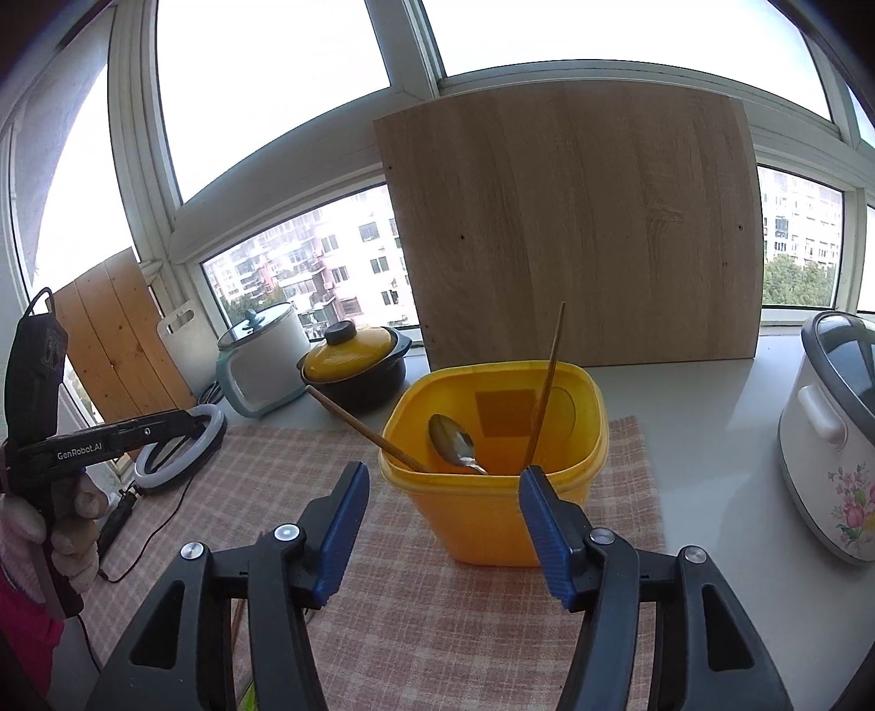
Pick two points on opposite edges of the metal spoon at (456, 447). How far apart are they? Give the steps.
Actual size ≈ 3.1 cm
Opposite edges: (444, 460), (469, 435)
Size in the image = sqrt((469 - 444)^2 + (460 - 435)^2) = 35 px
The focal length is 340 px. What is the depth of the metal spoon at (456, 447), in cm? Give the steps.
Depth = focal length * actual size / size in the image = 340 * 3.1 / 35 = 30.1 cm
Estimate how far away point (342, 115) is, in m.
0.39
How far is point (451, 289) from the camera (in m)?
0.47
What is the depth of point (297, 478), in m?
0.41
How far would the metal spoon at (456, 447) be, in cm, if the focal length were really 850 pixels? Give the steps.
Depth = focal length * actual size / size in the image = 850 * 3.1 / 35 = 75.3 cm
